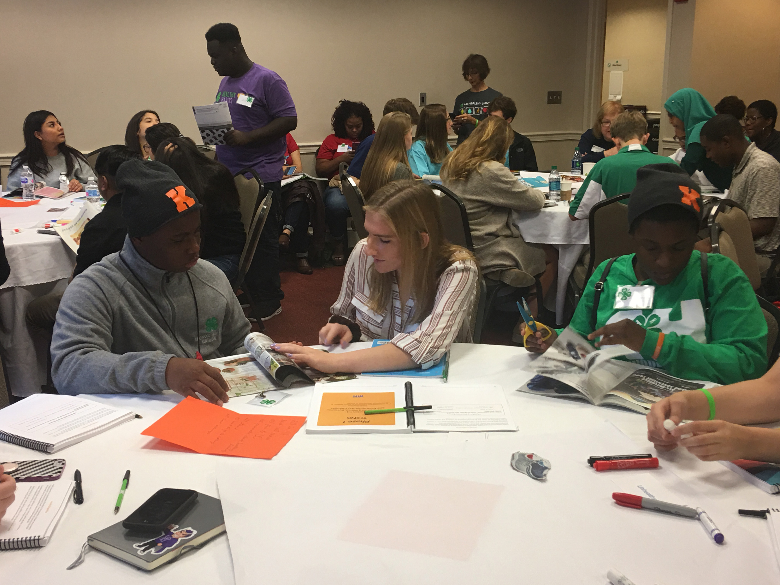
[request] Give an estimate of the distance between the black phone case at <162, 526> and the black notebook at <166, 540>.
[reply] 3 centimetres.
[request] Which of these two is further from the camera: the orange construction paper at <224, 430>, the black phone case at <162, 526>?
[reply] The orange construction paper.
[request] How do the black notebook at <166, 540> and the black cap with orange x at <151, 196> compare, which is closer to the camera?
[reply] The black notebook.
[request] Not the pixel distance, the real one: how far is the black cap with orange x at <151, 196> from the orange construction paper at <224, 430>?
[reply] 60 centimetres.
